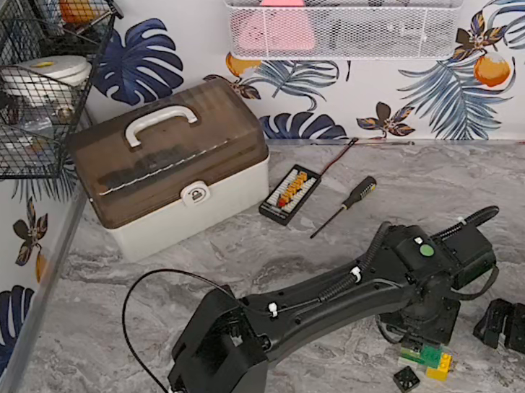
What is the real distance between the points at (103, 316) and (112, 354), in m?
0.08
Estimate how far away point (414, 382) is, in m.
0.87
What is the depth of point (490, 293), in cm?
99.4
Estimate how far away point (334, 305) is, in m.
0.53
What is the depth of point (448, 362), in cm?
87.1
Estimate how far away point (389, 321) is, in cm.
74.2
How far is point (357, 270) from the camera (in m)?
0.54
